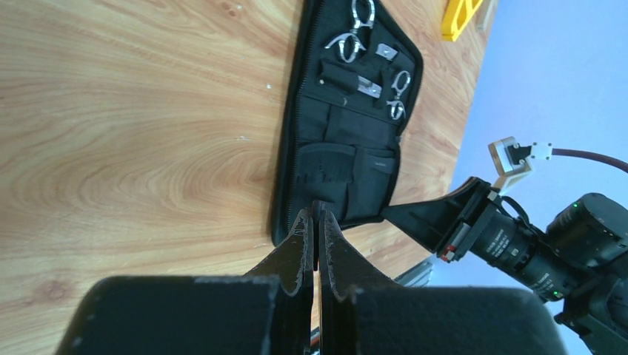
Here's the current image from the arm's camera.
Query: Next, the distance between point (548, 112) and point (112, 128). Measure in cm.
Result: 80.4
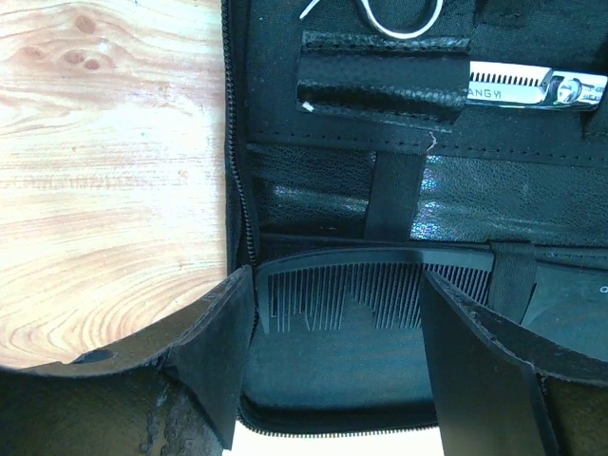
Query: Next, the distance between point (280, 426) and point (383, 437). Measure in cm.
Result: 5.4
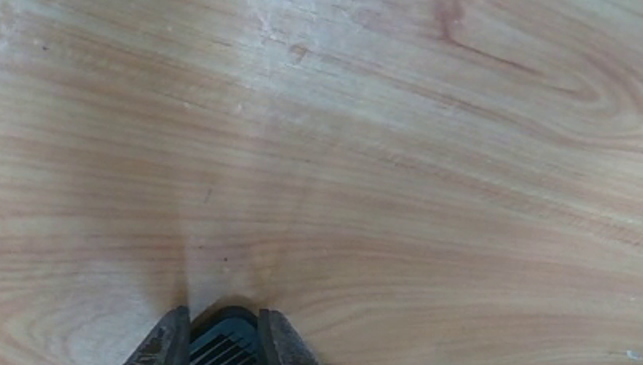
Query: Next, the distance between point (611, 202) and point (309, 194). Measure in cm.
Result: 6.8
